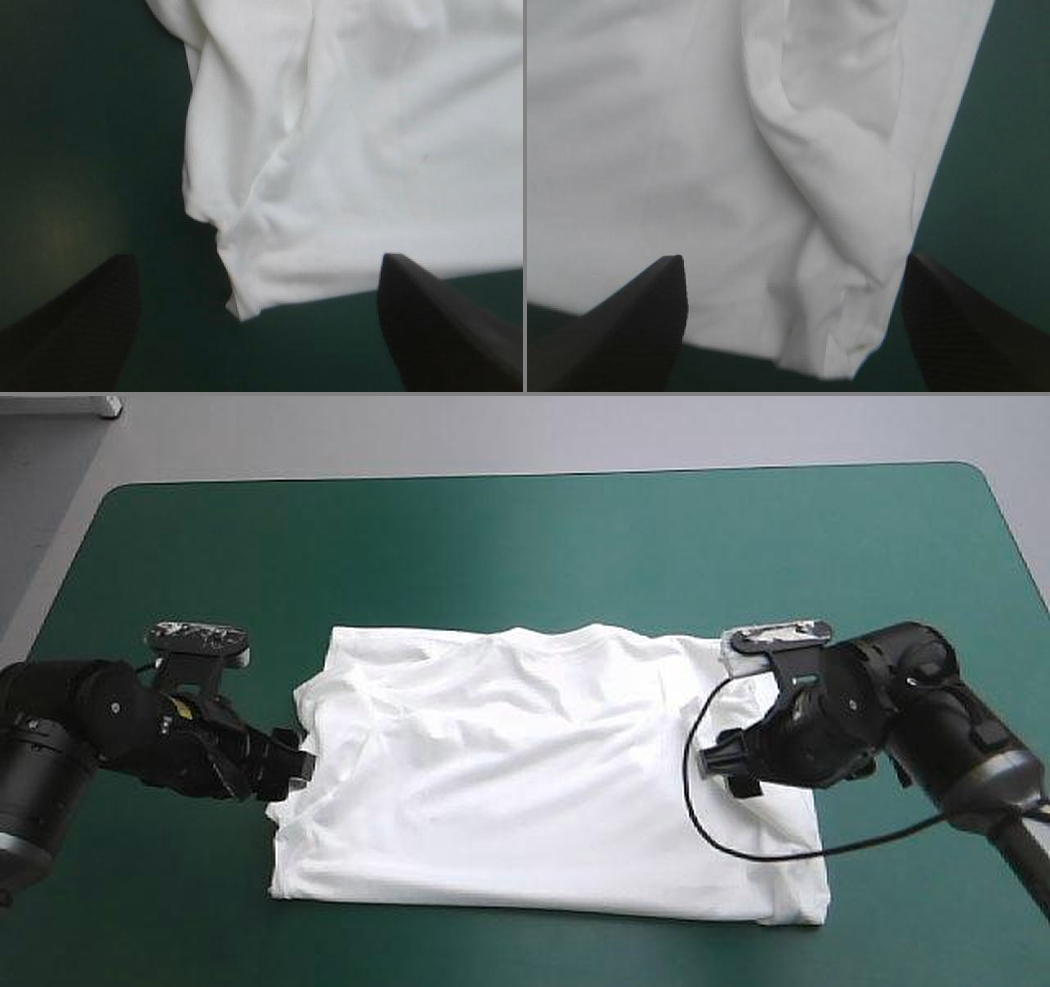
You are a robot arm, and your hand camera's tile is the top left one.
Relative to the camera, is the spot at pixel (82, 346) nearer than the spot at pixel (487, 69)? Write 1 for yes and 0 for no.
1

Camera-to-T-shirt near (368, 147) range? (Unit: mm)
266 mm.

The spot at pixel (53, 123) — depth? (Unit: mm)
The depth is 249 mm.

